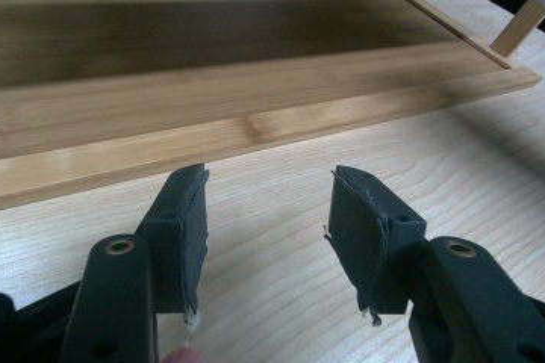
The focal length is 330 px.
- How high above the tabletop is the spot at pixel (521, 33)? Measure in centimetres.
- Its height is 3.0 cm.
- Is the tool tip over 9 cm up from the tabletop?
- No
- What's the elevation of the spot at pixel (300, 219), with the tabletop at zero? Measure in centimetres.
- It's 0.0 cm up.
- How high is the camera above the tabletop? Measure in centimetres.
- The camera is at 13.6 cm.
